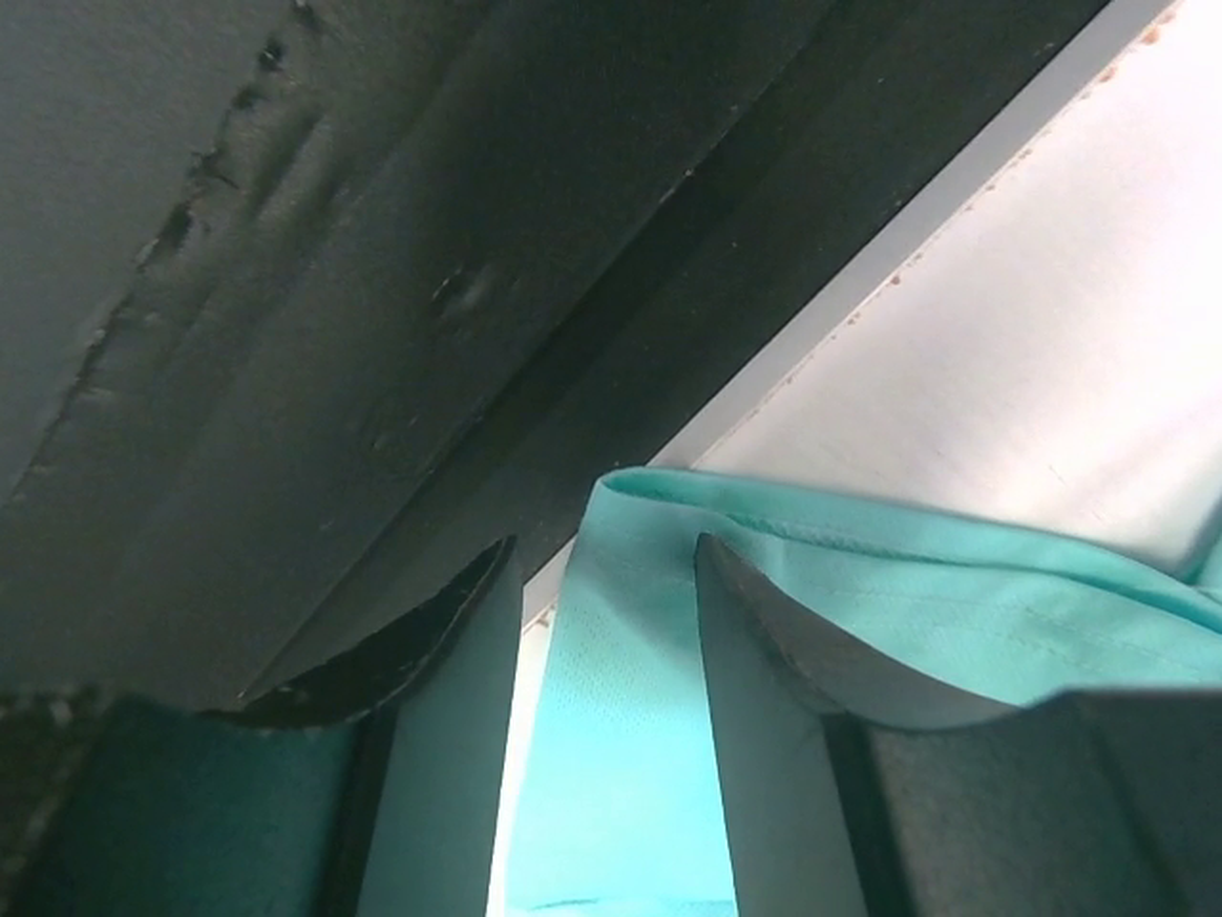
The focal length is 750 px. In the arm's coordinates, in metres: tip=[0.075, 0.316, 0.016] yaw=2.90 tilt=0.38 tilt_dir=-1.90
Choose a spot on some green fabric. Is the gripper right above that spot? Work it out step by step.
Green fabric: pixel (1016, 616)
Where the gripper would land: (606, 547)
Offset right in the image ~ 0.092 m
Offset up in the image ~ -0.022 m
Image right, in the arm's axes = (cos(yaw), sin(yaw)) = (cos(2.90), sin(2.90)) = (-0.971, 0.239)
Image up, in the arm's axes = (-sin(yaw), cos(yaw)) = (-0.239, -0.971)
Move = offset right * image right + offset up * image up = 0.092 * (-0.971, 0.239) + (-0.022) * (-0.239, -0.971) = (-0.084, 0.043) m
Goal = tip + move = (0.075, 0.316) + (-0.084, 0.043) = (-0.009, 0.359) m
Length of the move = sqrt((-0.084)**2 + 0.043**2) = 0.094 m
Lined up (within 0.02 m)? 0.094 >= 0.02, so no
